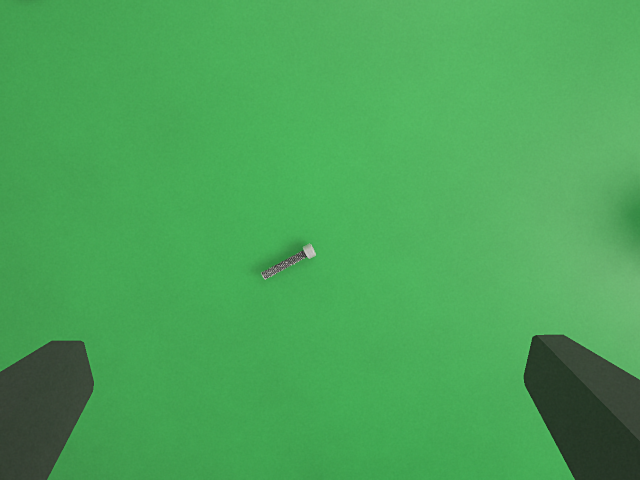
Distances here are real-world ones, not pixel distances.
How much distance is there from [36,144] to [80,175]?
0.82 inches

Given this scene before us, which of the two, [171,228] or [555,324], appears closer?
[171,228]

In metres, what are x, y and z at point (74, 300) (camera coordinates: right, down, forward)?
(-0.111, 0.027, 0.204)

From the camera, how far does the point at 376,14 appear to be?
0.182 meters

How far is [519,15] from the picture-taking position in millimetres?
185

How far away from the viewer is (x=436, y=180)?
0.199 m

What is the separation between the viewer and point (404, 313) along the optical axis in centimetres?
21.3

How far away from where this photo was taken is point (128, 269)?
20.2 centimetres

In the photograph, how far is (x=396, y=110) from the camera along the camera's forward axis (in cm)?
19.1

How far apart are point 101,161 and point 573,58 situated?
20.4cm

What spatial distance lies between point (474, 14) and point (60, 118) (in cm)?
17.5

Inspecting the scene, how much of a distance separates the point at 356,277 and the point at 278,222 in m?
0.044

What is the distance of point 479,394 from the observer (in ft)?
0.739

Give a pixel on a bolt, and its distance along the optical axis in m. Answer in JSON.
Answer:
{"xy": [290, 261], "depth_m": 0.199}

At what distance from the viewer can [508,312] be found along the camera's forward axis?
21.6 centimetres

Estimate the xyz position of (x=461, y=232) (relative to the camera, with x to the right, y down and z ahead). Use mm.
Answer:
(65, -3, 205)

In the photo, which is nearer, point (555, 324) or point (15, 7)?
point (15, 7)
